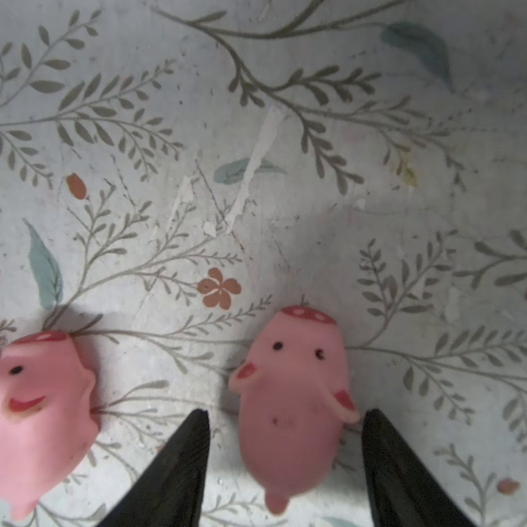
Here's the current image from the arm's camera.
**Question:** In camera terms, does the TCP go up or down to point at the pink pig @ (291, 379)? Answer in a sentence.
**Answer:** For pointing at the pink pig @ (291, 379), the required shift in the wrist image is up.

